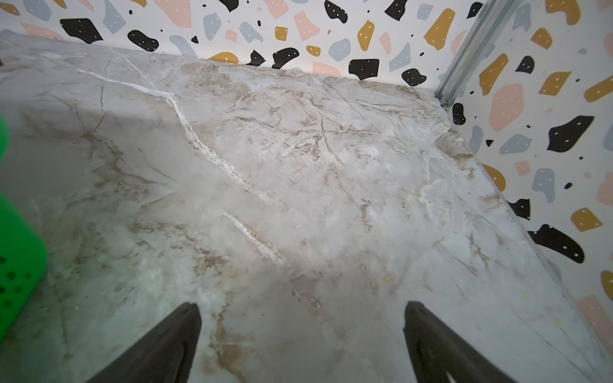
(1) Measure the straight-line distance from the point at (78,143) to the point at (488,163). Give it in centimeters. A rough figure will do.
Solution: 54 cm.
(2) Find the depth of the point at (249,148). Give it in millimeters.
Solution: 246 mm.
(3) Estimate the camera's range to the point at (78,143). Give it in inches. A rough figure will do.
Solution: 9 in.
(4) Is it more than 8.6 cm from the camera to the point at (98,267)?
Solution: Yep.
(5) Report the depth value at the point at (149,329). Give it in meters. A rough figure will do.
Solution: 0.14 m.
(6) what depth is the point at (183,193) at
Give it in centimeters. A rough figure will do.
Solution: 20 cm.
